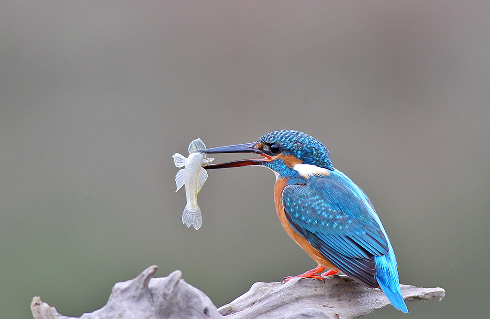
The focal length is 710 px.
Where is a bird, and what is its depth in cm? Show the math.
Pixel: (323, 210)
Edge pixels: (260, 138), (406, 312)
Size in pixels = √((406 - 260)² + (312 - 138)²) = 227 px
True size ≈ 12.8 cm
Distance = focal length · true size / size in pixels = 710 · 12.8 / 227 = 40.0 cm
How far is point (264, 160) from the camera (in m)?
0.424
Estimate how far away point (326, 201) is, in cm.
40.0
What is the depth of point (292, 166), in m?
0.419
